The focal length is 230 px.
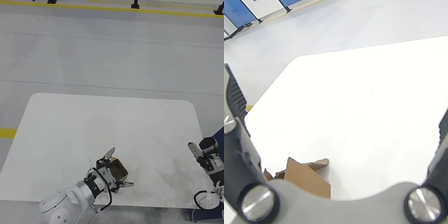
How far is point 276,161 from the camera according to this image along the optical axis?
0.62m

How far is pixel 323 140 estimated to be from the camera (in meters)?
0.57

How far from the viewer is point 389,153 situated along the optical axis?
1.485 ft

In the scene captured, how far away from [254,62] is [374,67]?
11.350 feet

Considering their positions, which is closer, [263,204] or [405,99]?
[263,204]

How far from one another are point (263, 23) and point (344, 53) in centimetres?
528.6

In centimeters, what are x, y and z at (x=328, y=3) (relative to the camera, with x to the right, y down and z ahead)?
(-7.7, -191.5, 375.6)

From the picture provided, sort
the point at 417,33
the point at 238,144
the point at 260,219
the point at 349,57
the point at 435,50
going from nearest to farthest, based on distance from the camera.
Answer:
the point at 260,219, the point at 238,144, the point at 435,50, the point at 349,57, the point at 417,33

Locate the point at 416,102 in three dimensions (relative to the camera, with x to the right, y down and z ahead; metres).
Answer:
(0.176, -0.020, 0.488)

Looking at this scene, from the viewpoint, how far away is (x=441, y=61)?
51.5 cm

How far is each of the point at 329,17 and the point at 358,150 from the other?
10.249 ft

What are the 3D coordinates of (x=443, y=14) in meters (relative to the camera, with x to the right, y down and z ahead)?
(0.932, -0.803, 1.753)

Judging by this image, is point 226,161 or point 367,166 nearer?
point 226,161

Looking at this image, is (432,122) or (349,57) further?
(349,57)

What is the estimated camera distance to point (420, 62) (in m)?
0.55

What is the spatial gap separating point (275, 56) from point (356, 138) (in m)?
3.06

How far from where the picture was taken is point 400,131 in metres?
0.47

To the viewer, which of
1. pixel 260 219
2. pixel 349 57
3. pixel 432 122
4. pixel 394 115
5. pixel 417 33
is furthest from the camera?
pixel 417 33

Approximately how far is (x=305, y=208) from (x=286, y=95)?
0.77m

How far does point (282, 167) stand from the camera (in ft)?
1.94

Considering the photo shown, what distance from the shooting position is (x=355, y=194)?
44.3 cm

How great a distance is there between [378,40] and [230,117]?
2.11 m

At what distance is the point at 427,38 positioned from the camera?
1.66 m
